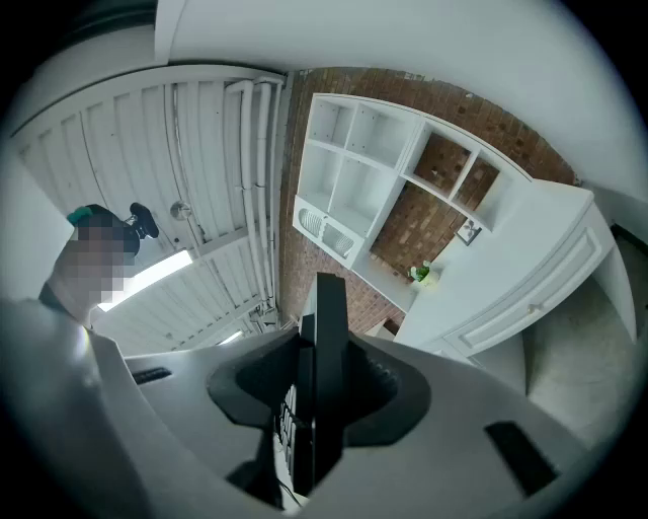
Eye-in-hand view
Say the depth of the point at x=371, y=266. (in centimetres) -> 120 centimetres
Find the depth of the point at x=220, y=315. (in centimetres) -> 304 centimetres
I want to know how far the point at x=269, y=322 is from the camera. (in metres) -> 4.04 metres
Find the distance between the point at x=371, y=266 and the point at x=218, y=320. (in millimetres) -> 3747 millimetres
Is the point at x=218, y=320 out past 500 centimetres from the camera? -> no
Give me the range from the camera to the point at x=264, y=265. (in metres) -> 2.51 metres
